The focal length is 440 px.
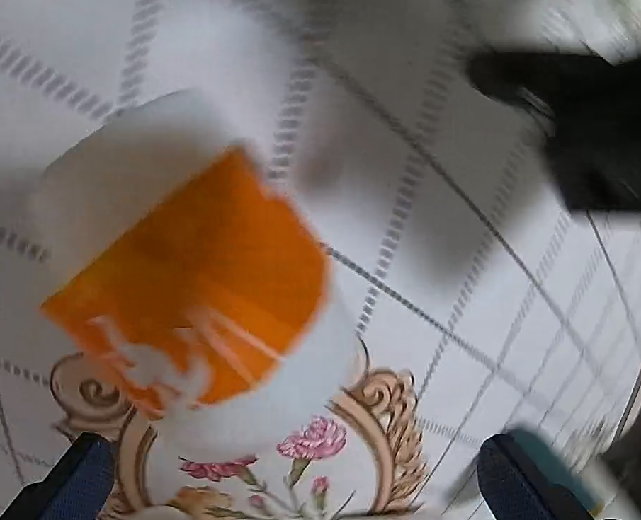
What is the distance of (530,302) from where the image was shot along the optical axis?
22.3 centimetres

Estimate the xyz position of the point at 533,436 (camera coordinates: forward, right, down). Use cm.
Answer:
(29.5, 17.1, 13.3)

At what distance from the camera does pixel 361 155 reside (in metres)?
0.152

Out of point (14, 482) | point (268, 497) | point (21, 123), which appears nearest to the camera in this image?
point (21, 123)

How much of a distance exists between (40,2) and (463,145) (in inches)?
6.22

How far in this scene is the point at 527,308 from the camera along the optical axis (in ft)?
0.733

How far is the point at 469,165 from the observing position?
170mm

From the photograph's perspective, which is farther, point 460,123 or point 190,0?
point 460,123

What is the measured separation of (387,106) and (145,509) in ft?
0.724

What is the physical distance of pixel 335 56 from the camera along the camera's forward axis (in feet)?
0.438

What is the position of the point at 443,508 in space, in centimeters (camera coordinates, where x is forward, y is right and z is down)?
(30.2, 10.4, 19.7)

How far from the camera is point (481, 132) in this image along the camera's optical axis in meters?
0.166

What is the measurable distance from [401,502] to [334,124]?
0.257 meters

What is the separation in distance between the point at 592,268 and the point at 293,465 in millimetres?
214

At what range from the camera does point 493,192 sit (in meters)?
0.181

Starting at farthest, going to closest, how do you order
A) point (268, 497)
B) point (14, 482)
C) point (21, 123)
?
point (268, 497)
point (14, 482)
point (21, 123)

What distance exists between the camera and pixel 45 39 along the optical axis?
0.097 metres

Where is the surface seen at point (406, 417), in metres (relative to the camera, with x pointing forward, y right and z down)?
(0.224, 0.048, 0.085)

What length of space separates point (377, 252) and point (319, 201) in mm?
34

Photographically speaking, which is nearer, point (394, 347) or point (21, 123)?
point (21, 123)

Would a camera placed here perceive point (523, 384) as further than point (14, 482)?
Yes

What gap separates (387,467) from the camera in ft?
0.792

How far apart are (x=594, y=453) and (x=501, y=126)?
0.447 meters
